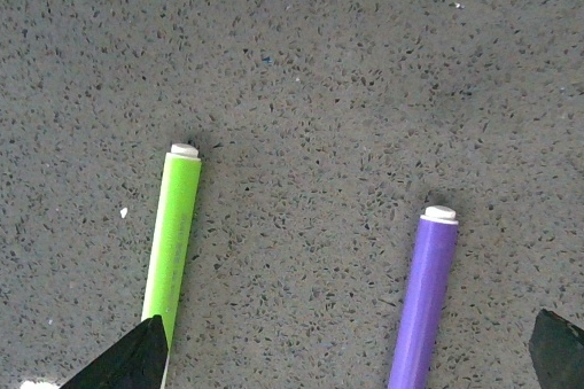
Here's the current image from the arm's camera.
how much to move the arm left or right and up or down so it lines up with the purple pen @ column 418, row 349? 4.0 cm to the right, then 6.7 cm down
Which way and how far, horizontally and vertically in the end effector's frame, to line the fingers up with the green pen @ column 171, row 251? 6.4 cm to the left, then 3.5 cm down
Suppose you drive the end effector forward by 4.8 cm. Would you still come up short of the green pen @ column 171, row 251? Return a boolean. true
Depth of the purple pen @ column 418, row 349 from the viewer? 19.0 cm
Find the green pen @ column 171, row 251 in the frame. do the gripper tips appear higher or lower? lower
